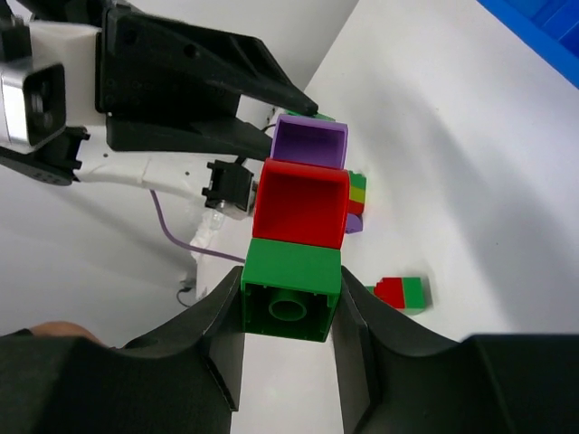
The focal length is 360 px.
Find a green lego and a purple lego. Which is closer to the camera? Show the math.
Green lego: pixel (414, 302), depth ~ 34.6 cm
Purple lego: pixel (308, 140), depth ~ 14.7 cm
Depths: 14.7 < 34.6
Closer: purple lego
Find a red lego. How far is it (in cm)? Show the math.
Location: (302, 198)
Edges: (256, 197), (347, 210)
Size in pixels = sqrt((347 - 256)**2 + (210 - 197)**2) = 92 px
Physical size ~ 3.2 cm
Distance = focal length * physical size / size in pixels = 360 * 3.2 / 92 = 12.5 cm
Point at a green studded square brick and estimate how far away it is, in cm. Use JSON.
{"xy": [290, 280], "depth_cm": 11.2}
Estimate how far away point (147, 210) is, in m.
1.165
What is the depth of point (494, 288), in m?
0.301
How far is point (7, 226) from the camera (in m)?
1.135
